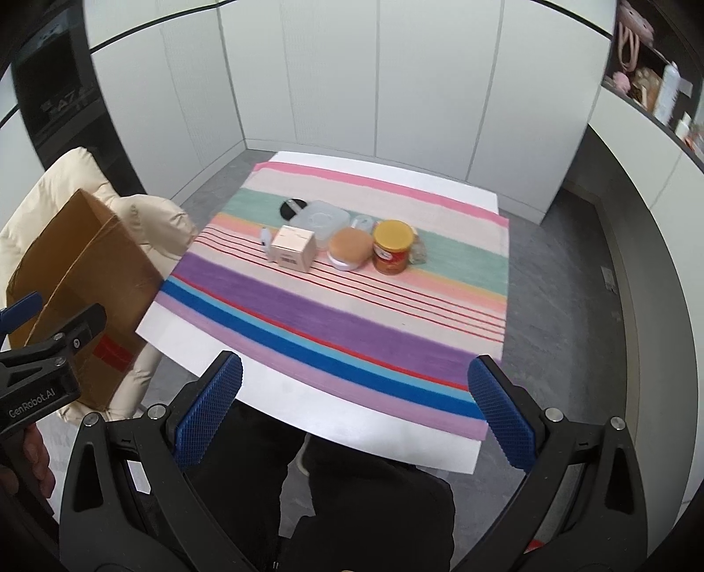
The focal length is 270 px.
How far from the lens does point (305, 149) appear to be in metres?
1.415

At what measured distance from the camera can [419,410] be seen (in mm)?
291

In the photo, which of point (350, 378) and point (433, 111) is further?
point (433, 111)

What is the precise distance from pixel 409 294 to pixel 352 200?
225 millimetres

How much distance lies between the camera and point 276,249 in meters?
0.380

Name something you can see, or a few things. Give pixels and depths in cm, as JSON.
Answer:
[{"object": "bench", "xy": [440, 456], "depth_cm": 25.6}]

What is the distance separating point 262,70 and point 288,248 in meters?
1.309

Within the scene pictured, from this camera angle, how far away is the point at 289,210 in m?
0.475

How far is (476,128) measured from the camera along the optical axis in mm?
939

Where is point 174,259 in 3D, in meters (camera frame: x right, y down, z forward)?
(-0.387, -0.036, 0.493)

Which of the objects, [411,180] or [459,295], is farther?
[411,180]

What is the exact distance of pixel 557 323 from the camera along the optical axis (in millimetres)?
827

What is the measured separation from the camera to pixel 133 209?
1.448 feet

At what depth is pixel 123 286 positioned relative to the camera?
1.031 ft

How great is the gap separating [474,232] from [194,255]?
1.675ft

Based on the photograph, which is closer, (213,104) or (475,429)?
(475,429)

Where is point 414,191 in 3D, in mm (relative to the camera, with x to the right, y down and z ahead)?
(124, -173, 524)

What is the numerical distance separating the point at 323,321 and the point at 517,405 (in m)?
0.311
